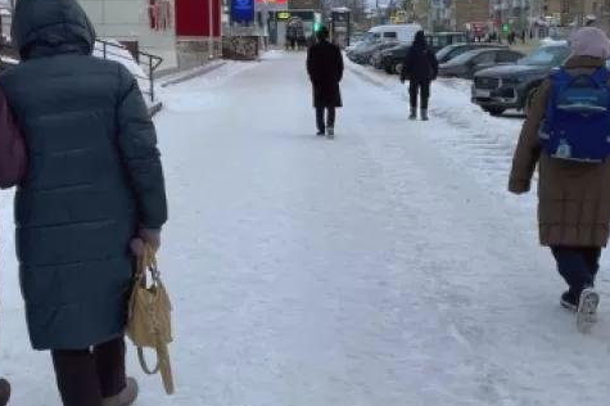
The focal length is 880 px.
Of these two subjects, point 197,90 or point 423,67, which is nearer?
point 423,67

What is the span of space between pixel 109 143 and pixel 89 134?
0.08m

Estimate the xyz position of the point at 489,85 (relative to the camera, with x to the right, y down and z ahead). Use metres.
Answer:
(3.93, -2.51, 18.73)

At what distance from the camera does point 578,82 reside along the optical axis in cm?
496

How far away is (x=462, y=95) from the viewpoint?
22.4 meters

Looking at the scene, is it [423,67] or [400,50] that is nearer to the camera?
[423,67]

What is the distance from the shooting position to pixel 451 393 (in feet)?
13.8

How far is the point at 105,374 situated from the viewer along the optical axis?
12.3 feet

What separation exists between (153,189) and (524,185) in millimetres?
2835

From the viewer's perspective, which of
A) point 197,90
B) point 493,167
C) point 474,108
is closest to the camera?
point 493,167

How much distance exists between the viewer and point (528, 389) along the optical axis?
4234 mm

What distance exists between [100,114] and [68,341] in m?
0.82

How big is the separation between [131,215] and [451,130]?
1229 centimetres

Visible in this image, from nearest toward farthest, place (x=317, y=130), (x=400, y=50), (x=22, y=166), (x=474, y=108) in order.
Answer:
(x=22, y=166), (x=317, y=130), (x=474, y=108), (x=400, y=50)

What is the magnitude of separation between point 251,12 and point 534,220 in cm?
6444

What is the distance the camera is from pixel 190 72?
3412 cm

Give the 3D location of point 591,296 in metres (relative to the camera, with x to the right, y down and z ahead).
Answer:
(1.59, 0.51, 4.99)

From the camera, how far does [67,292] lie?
3.18 meters

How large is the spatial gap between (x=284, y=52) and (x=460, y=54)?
4692 centimetres

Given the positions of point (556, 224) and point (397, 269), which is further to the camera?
point (397, 269)

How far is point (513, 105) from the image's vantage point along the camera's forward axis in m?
18.4

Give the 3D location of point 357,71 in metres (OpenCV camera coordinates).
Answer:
(2.50, -6.28, 41.80)

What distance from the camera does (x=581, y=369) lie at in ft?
14.8
